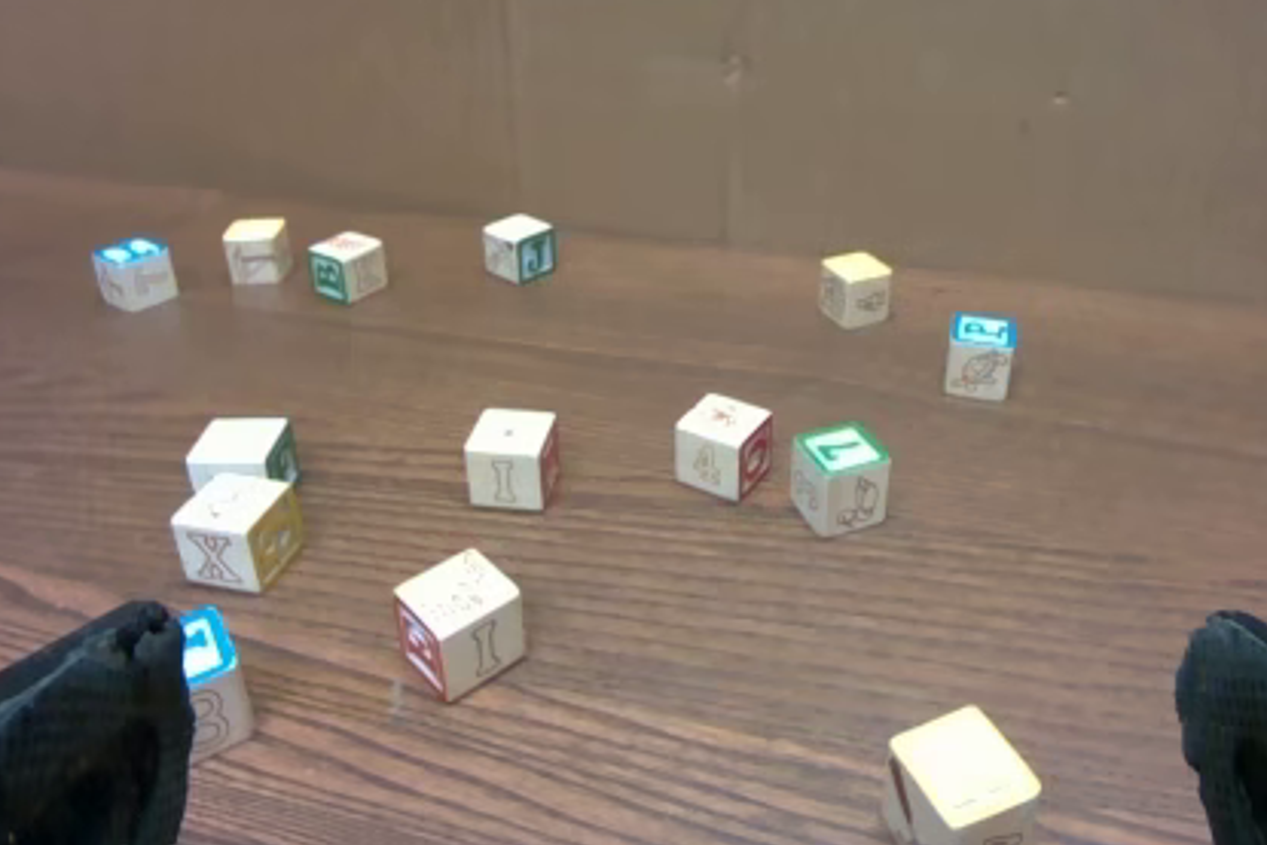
### If the white cube seen at 462,623 were moved slightly leftward in the frame, would it get farther from the pale yellow cube seen at 966,791 in the image?
yes

### Suppose the picture is mirrored left-to-right. Is the white cube seen at 462,623 then to the right or left of the pale yellow cube seen at 966,791?
right

### If you crop this photo a little at a time from the top edge, which of the white cube seen at 462,623 or the pale yellow cube seen at 966,791 gets cut off first?
the white cube

